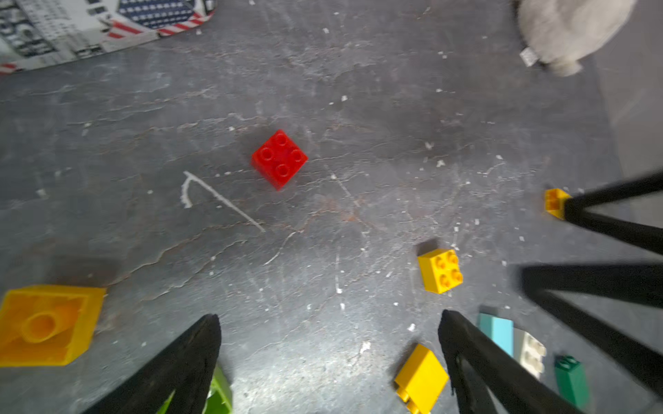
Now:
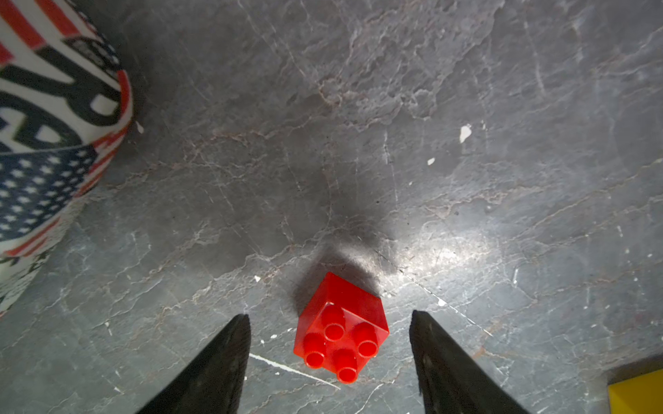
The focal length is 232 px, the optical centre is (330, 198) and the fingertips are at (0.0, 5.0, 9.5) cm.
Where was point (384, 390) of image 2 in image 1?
[295, 238]
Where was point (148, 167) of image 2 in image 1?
[193, 48]
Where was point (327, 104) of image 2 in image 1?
[292, 64]
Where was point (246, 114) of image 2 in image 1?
[255, 51]
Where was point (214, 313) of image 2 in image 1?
[189, 143]
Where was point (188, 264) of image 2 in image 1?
[188, 104]
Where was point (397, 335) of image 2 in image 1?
[308, 192]
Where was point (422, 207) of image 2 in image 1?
[326, 121]
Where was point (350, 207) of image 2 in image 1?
[294, 109]
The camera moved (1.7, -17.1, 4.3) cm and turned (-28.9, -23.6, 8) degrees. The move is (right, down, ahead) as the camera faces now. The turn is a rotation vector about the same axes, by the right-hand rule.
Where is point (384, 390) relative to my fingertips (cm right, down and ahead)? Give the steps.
Match in image 1: (295, 238)
Lens distortion: small
With the camera's turn undone = (295, 238) rotated by (28.9, 23.6, -8) degrees = (392, 113)
Disparity in y = 113 - 390 = -277 px
Pixels from centre = 113 - 198 = -85 px
Depth = (focal length × move down - pixels from centre × move ahead) / disparity = (232 × (-17.1) - (-85) × 4.3) / (-277) = (-3967.2 - (-365.5)) / (-277) = -3601.7 / (-277) = 13.0 cm
Right of the camera ≈ 3.0 cm
Down from the camera ≈ 10.1 cm
Offset = (right, down, depth) - fingertips = (3.0, 10.1, 13.0) - (0.0, 5.0, 9.5) = (3.0, 5.1, 3.5) cm
Is that point where the fingertips would close? no
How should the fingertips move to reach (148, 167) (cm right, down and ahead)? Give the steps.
Match in image 1: (193, 48)
Lens distortion: small, but non-square pixels can throw off triangulation
Depth by eye ≈ 9.9 cm
Right of the camera = (x - centre x) × depth / focal length = (148 - 330) × 9.9 / 232 = -7.8 cm
Down from the camera = (y - centre y) × depth / focal length = (167 - 198) × 9.9 / 232 = -1.3 cm
Offset = (right, down, depth) - fingertips = (-7.8, -1.3, 9.9) - (0.0, 5.0, 9.5) = (-7.8, -6.3, 0.4) cm
Is that point where the fingertips would close? no
